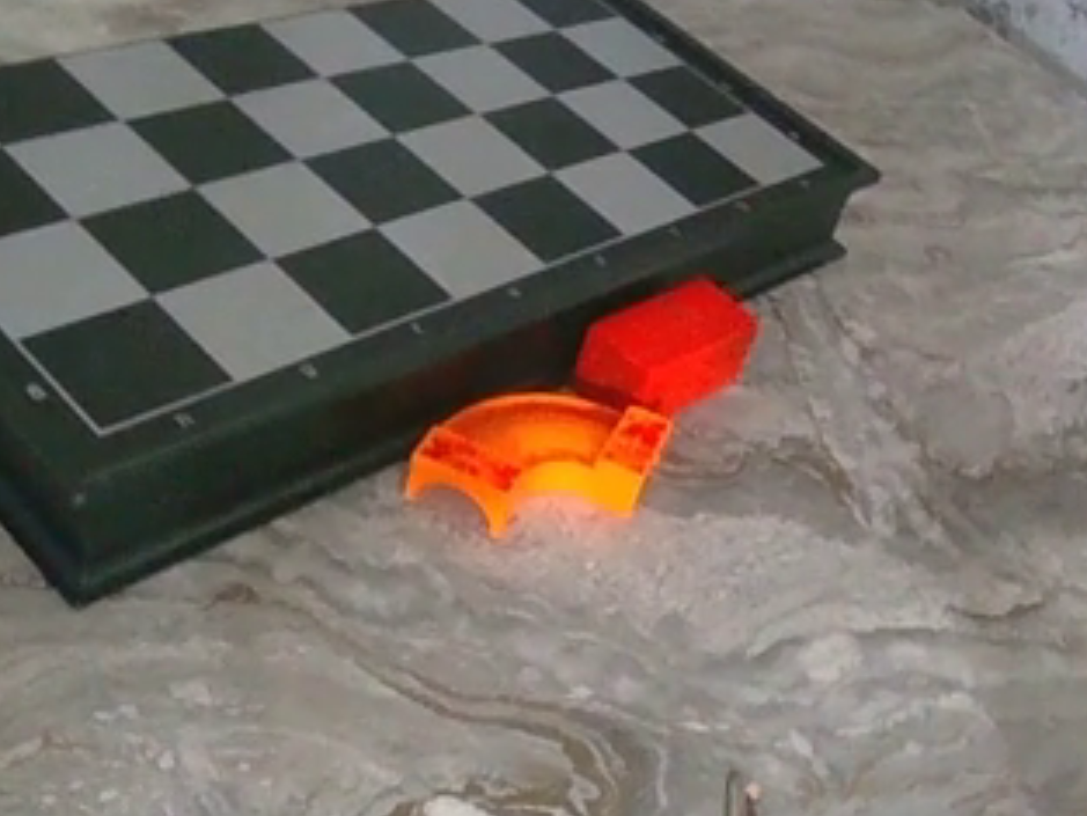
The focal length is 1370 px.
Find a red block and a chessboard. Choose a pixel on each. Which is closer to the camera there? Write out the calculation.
Red block: pixel (668, 352), depth ≈ 45.8 cm
Chessboard: pixel (175, 282), depth ≈ 39.1 cm
Compare the depths: 39.1 < 45.8
Closer: chessboard
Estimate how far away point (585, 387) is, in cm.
46.6
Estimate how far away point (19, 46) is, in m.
0.52
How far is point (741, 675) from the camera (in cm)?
40.6
